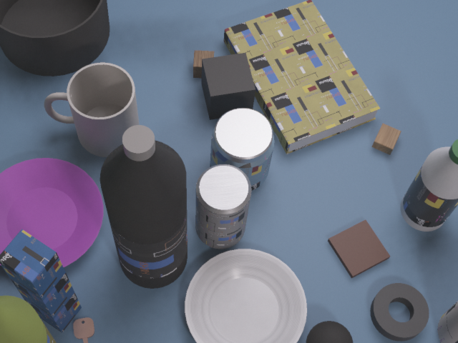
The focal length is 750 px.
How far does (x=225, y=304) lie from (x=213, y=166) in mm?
179

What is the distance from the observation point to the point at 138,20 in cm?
114.0

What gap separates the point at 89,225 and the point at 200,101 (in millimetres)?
247

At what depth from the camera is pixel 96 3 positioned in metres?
1.146

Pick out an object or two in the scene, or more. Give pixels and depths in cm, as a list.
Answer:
- box (41, 279): 76.1 cm
- block (227, 84): 102.0 cm

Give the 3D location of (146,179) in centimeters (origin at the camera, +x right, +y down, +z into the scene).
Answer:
(-7.9, 0.7, 71.7)

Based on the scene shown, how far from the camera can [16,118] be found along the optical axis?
3.452 feet

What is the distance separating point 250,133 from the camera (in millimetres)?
945

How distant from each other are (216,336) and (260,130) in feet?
0.861

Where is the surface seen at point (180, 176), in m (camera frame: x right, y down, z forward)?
(-0.049, 0.005, 0.753)

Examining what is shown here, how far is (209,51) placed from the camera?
1084 millimetres

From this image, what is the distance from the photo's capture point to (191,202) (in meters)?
1.006

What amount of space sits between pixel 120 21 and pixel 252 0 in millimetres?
208

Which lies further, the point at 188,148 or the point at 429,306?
the point at 188,148

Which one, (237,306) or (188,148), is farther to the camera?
(188,148)

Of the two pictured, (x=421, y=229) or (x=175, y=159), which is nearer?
(x=175, y=159)

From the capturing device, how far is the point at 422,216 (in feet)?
3.173

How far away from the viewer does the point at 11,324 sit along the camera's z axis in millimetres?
692
